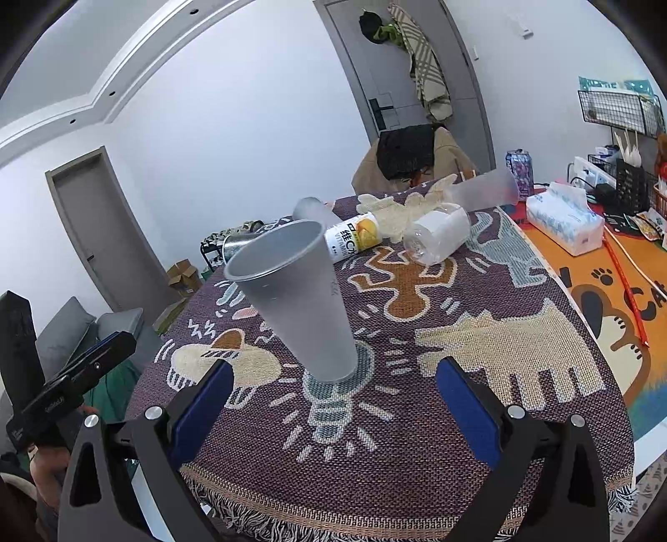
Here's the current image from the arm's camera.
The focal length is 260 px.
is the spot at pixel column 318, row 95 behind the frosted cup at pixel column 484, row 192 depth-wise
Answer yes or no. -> Yes.
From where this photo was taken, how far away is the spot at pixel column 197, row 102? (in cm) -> Around 149.3 centimetres.
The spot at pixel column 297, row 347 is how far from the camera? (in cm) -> Around 21.7 centimetres.
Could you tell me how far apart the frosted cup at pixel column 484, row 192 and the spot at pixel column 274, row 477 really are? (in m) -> Around 0.567 metres.
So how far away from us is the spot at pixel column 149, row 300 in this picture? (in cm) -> Around 233.1 centimetres.
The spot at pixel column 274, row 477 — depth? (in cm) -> Around 17.8 centimetres.
